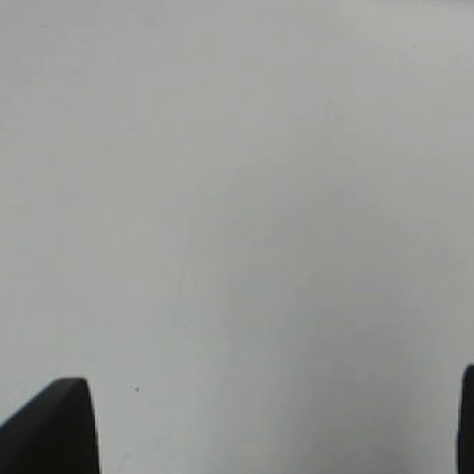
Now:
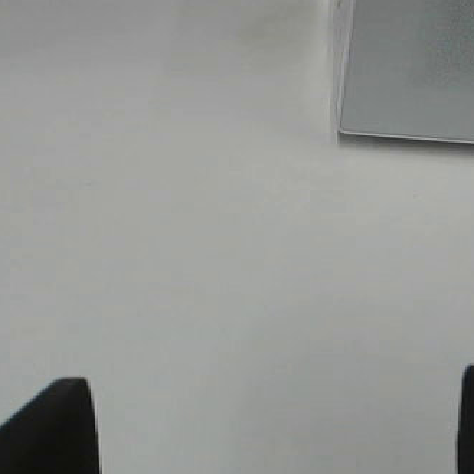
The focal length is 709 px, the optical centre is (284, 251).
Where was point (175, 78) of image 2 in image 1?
out of view
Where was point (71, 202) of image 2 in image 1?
[19, 50]
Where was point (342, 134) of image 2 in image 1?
out of view
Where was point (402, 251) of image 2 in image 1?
[398, 116]
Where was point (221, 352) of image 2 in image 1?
[196, 234]
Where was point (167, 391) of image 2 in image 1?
[139, 278]
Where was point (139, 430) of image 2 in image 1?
[110, 322]
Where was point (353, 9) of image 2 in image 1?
out of view
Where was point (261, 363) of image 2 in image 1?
[240, 248]
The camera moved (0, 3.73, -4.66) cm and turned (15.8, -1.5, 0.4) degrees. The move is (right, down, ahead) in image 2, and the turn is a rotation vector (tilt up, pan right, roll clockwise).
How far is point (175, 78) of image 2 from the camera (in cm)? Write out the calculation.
Match in image 1: out of view, so can't triangulate
Depth ≈ 59.3 cm
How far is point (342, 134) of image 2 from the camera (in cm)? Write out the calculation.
Match in image 1: out of view, so can't triangulate
Depth ≈ 55.1 cm
